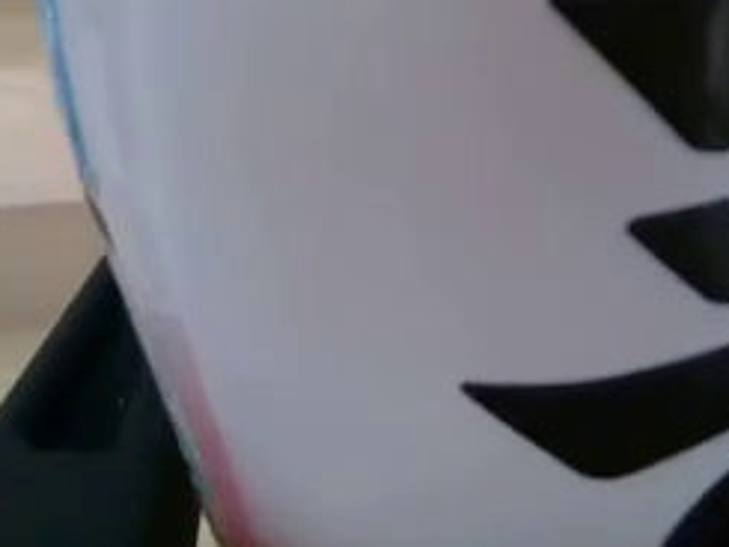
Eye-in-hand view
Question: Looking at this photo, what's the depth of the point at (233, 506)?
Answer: 7.9 centimeters

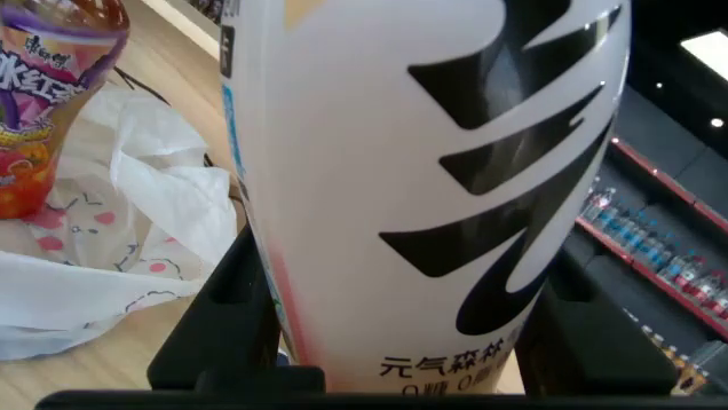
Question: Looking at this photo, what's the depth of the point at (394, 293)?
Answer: 6.2 centimeters

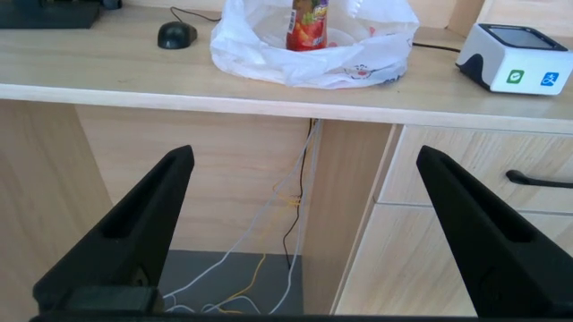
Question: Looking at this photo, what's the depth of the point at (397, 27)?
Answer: 47.2 centimeters

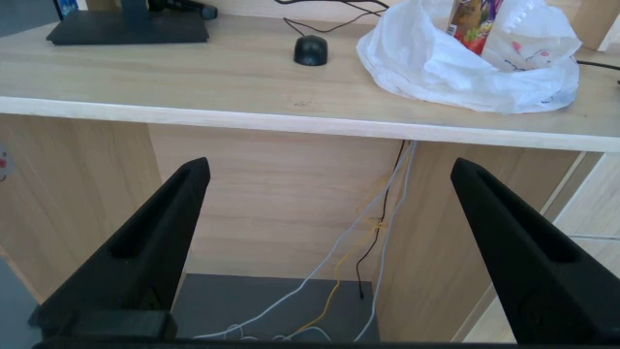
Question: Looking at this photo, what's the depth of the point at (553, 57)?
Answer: 45.9 centimeters

